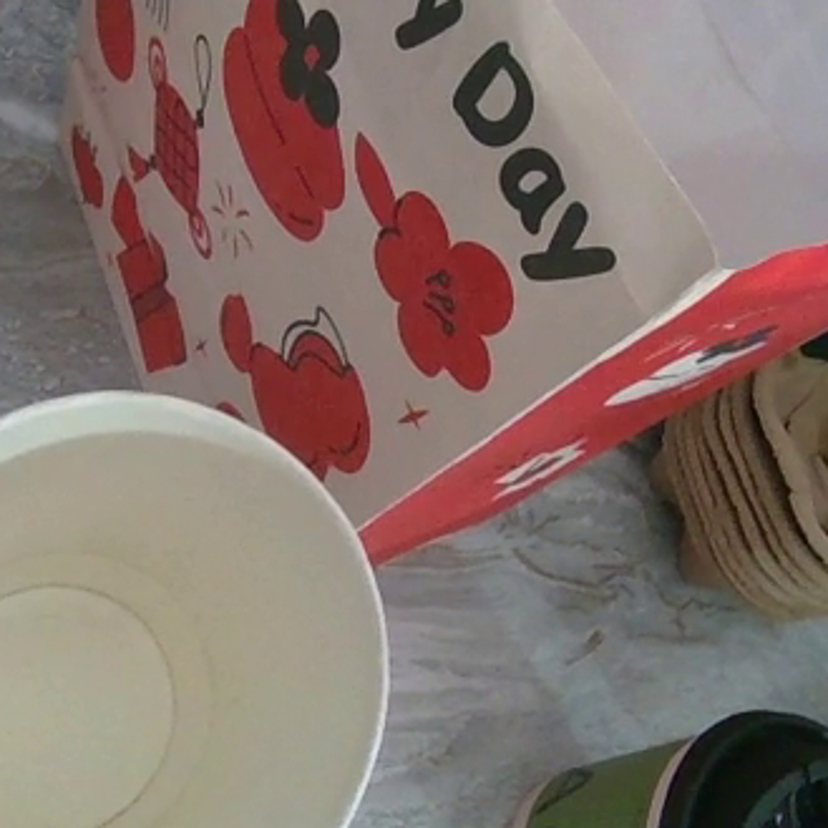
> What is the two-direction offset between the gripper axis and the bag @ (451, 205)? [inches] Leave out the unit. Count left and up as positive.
(-0.7, 0.7)
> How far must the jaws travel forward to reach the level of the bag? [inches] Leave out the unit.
4.2
